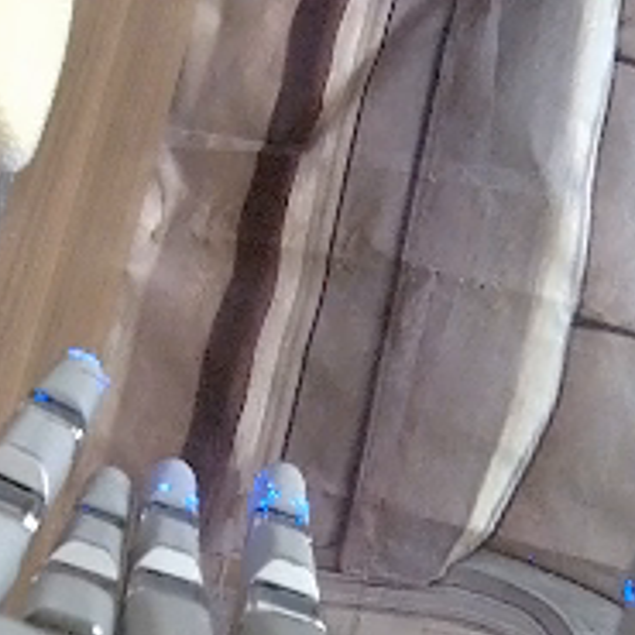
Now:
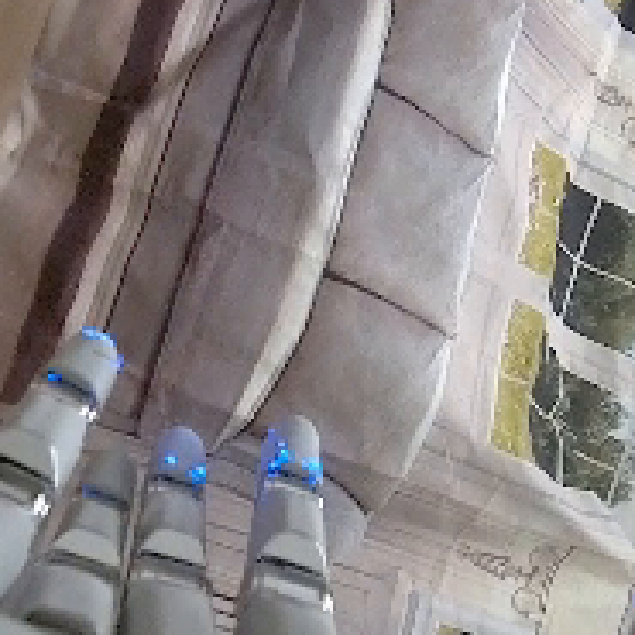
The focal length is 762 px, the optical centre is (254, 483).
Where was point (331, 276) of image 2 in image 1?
[585, 323]
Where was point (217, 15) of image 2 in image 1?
[389, 16]
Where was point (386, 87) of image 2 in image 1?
[629, 58]
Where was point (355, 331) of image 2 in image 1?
[627, 393]
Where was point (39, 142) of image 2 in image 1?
[184, 214]
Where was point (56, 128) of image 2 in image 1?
[203, 193]
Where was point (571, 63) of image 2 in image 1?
out of view
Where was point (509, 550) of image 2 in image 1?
out of view
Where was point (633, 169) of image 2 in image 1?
out of view
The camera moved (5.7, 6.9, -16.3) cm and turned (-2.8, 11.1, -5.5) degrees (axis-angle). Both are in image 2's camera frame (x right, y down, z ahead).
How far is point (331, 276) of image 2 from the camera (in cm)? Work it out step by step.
Match in image 1: (585, 323)
Lens distortion: small, but non-square pixels can throw off triangulation
Depth by eye: about 70.0 cm
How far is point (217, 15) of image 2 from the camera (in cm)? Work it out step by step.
Match in image 1: (389, 16)
Lens distortion: small, but non-square pixels can throw off triangulation
Depth by eye: about 73.5 cm
